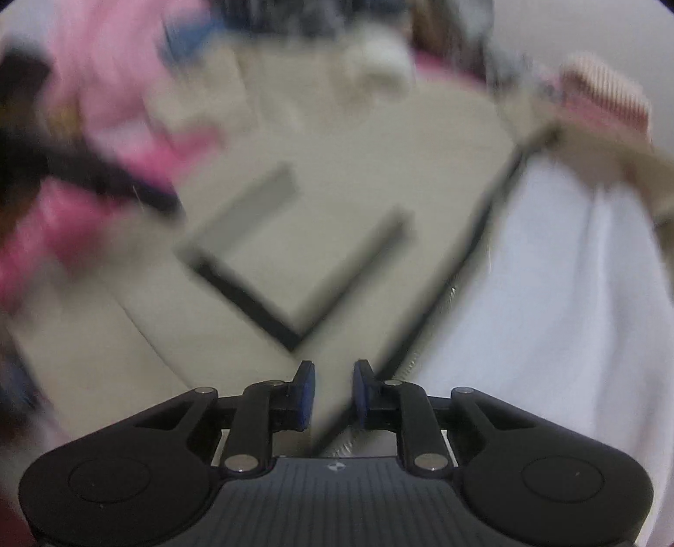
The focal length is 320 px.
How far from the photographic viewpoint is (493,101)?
327 mm

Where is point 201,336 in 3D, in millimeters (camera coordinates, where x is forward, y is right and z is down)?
(174, -78, 36)

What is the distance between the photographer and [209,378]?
0.16 metres

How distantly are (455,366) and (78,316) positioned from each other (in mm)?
261

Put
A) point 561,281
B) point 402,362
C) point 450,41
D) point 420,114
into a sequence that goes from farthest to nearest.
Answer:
1. point 450,41
2. point 420,114
3. point 561,281
4. point 402,362

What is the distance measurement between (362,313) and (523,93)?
34.9 centimetres

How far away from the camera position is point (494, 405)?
79 mm

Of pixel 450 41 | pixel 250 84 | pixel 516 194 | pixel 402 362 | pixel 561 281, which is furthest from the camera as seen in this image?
pixel 450 41

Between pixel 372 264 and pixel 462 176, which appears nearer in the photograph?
pixel 372 264

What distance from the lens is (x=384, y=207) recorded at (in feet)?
0.80

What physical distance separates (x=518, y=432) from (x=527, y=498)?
0.85 inches

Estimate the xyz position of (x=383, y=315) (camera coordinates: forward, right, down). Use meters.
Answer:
(0.182, 0.026, 0.024)

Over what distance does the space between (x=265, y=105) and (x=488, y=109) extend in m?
0.27

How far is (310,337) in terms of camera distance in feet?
0.57

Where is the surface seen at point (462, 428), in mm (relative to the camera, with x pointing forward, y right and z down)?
(75, 34, 41)

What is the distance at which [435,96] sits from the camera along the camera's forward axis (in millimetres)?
338

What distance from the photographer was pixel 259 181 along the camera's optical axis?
0.883 feet

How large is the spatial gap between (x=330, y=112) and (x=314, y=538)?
1.246 ft

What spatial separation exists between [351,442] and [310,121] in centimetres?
31.6

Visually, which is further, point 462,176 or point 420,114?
point 420,114

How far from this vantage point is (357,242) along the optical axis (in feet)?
0.72

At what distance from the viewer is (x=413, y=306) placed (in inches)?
7.26

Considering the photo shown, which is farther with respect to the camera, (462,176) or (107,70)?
(107,70)
